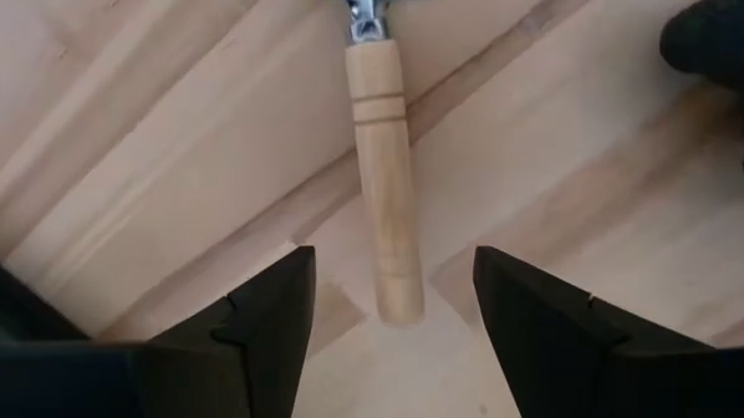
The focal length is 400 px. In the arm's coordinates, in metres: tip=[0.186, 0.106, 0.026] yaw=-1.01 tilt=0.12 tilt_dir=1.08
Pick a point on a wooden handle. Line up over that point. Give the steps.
Wooden handle: pixel (373, 57)
Spot straight below the gripper: (397, 236)
Offset right in the picture ≈ -0.008 m
Offset up in the picture ≈ 0.057 m
Picture right, in the arm's axes = (cos(yaw), sin(yaw)) = (cos(-1.01), sin(-1.01)) = (0.532, -0.847)
Picture up, in the arm's axes = (-sin(yaw), cos(yaw)) = (0.847, 0.532)
Move = offset right · picture right + offset up · picture up = -0.008 · (0.532, -0.847) + 0.057 · (0.847, 0.532) = (0.044, 0.037) m
New position = tip + move = (0.186, 0.106) + (0.044, 0.037) = (0.230, 0.143) m
Length of the move = √(0.044² + 0.037²) = 0.057 m
Lined up before the move (within 0.02 m)? 0.057 ≥ 0.02, so no
